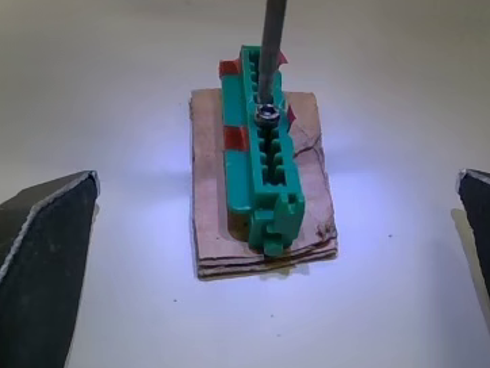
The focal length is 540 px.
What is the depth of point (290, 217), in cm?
9.3
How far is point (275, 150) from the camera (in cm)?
10.1
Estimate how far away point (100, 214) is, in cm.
10.9
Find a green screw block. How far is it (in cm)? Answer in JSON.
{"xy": [263, 184], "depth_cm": 9.4}
